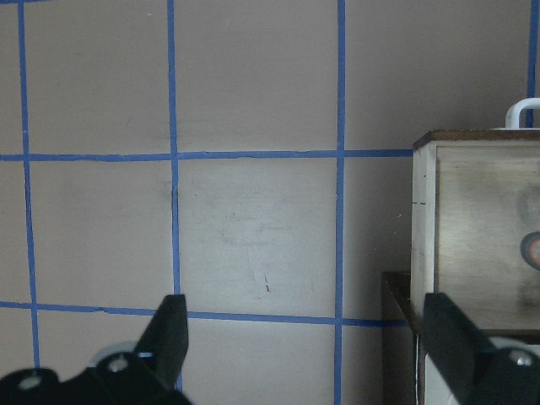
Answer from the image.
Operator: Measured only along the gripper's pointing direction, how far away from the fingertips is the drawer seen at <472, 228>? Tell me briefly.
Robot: Roughly 24.9 centimetres ahead of the tips.
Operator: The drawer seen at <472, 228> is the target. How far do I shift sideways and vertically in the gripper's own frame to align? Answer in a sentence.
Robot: Shift 18.5 centimetres to the right and 4.0 centimetres down.
